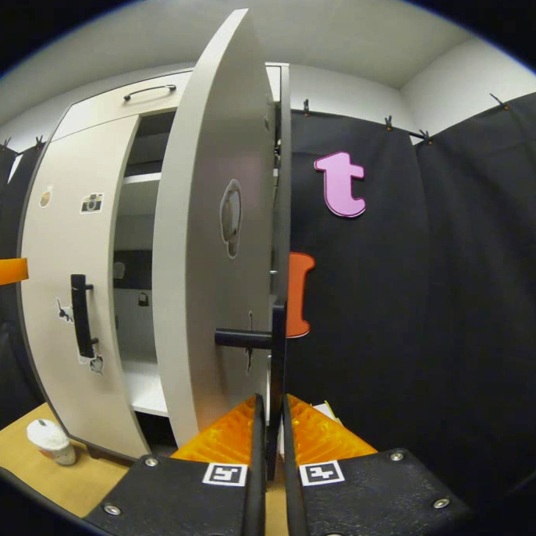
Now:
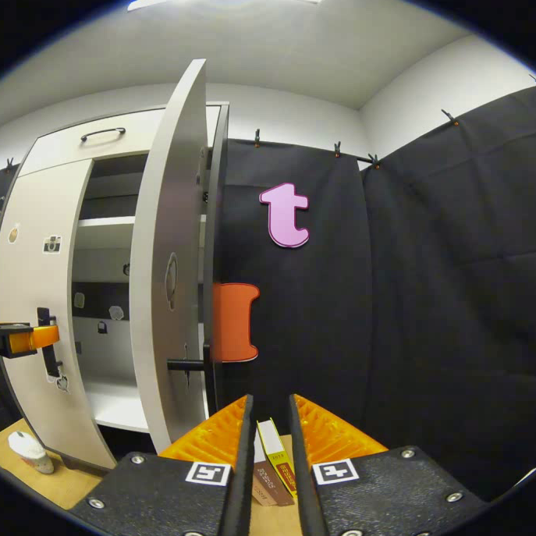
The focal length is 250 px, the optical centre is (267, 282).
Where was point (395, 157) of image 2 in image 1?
[447, 134]
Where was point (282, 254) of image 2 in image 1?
[338, 224]
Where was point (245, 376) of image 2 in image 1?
[298, 353]
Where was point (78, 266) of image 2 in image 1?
[121, 232]
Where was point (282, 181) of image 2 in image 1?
[337, 149]
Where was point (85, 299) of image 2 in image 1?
[125, 269]
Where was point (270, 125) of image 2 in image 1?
[315, 97]
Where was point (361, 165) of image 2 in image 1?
[414, 140]
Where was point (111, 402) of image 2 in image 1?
[151, 385]
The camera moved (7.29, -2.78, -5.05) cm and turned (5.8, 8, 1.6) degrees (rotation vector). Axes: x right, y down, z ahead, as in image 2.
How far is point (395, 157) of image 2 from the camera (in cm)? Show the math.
Match in image 1: (447, 134)
Lens distortion: too large to triangulate
Depth ≈ 91.3 cm
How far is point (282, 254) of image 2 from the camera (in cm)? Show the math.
Match in image 1: (338, 224)
Lens distortion: too large to triangulate
Depth ≈ 95.3 cm
